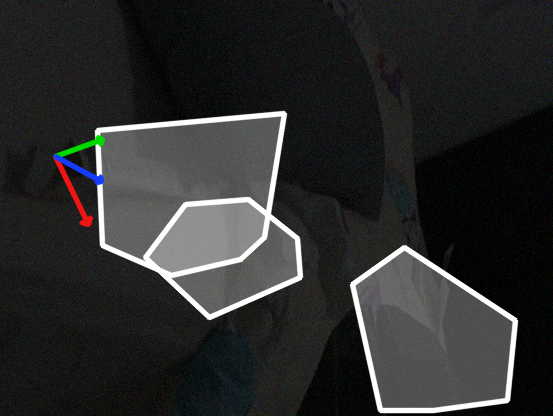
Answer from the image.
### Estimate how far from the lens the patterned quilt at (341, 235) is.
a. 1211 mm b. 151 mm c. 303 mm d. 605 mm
d. 605 mm

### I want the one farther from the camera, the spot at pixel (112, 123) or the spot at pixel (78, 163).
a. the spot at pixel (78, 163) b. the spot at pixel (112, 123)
b. the spot at pixel (112, 123)

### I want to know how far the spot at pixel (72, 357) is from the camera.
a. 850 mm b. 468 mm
b. 468 mm

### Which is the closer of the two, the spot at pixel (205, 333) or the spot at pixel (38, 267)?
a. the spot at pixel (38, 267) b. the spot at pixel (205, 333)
a. the spot at pixel (38, 267)

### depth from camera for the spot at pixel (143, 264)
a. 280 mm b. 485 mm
b. 485 mm

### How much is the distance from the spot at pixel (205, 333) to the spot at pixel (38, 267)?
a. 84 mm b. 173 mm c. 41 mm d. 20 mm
b. 173 mm

